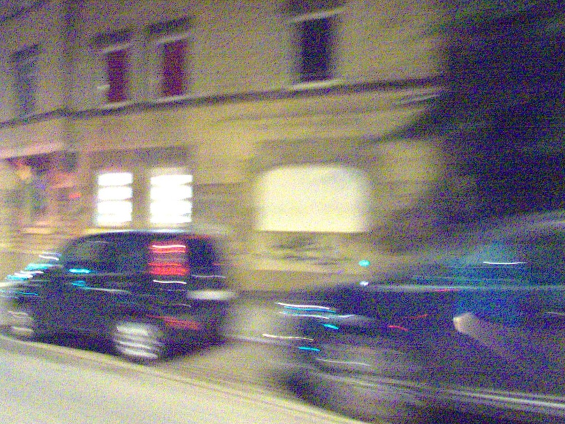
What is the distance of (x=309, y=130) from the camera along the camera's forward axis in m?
11.9

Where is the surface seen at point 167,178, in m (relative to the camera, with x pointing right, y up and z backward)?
(-2.87, 0.82, -13.09)

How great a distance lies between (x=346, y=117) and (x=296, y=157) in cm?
131

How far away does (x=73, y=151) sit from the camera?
13.8 meters

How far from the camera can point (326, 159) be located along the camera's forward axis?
11.8 m

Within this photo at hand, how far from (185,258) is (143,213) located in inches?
296

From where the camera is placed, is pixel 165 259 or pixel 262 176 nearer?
pixel 165 259

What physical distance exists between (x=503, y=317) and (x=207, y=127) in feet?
31.2

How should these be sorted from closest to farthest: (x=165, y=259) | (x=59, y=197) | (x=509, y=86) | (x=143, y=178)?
(x=165, y=259), (x=509, y=86), (x=143, y=178), (x=59, y=197)

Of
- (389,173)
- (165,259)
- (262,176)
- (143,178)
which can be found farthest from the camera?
(143,178)

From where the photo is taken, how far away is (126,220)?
13.2 metres

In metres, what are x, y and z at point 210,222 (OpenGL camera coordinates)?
(-1.71, -0.25, -12.46)

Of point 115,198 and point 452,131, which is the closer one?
point 452,131

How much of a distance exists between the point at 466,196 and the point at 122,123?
8.55 meters

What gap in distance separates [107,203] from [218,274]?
8349 mm

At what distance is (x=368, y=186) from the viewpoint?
453 inches

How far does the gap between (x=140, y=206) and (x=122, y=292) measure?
7.48 metres

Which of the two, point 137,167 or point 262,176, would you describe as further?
point 137,167

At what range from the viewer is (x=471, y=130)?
26.9 feet

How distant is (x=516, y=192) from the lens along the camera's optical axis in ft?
42.2

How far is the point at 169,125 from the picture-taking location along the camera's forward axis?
506 inches

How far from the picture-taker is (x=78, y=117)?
1375cm

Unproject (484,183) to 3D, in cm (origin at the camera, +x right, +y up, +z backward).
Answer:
(434, 59, -1279)
